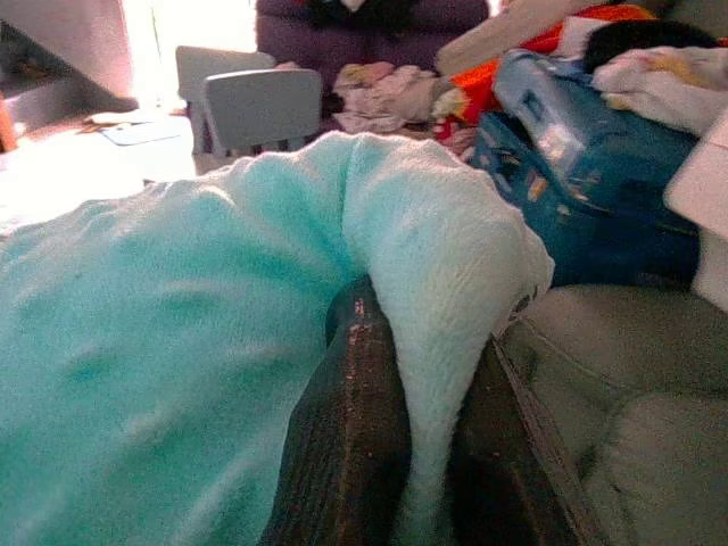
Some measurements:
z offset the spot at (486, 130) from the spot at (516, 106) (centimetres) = 15.5
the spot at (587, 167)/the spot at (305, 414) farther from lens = spot at (587, 167)
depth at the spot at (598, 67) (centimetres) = 85.2
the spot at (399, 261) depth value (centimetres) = 7.3
